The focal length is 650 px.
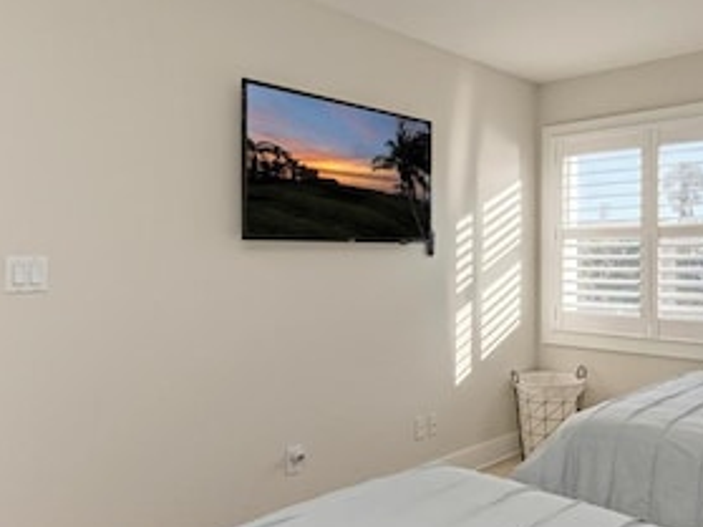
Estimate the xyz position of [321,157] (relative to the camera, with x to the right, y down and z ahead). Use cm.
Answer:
(-11, -50, 306)

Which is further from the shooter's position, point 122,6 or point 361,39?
point 361,39

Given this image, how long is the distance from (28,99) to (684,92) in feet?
10.6

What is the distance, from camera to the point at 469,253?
3822 millimetres

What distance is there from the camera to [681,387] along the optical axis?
9.12 ft

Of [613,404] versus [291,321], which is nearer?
[613,404]

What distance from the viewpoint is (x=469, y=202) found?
12.5 ft

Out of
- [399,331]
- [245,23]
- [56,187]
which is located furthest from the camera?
[399,331]

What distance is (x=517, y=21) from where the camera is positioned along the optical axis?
3.15 meters

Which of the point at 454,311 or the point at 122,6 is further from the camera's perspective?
the point at 454,311

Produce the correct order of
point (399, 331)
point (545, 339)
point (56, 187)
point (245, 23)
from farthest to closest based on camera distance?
point (545, 339)
point (399, 331)
point (245, 23)
point (56, 187)

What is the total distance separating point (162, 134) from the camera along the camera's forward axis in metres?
2.62

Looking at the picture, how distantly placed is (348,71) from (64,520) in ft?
7.27

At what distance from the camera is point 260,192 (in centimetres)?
286

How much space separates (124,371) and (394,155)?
64.6 inches

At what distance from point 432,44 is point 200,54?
1.39m

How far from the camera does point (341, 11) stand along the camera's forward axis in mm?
3145

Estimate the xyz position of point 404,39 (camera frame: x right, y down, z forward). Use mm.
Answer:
(309, -1203, 3445)

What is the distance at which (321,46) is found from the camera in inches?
122

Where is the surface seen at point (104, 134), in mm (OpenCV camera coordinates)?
(-860, -467, 2474)

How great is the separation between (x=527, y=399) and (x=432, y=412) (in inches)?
26.6

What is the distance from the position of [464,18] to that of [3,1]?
76.3 inches

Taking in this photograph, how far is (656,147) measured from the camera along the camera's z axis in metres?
3.63
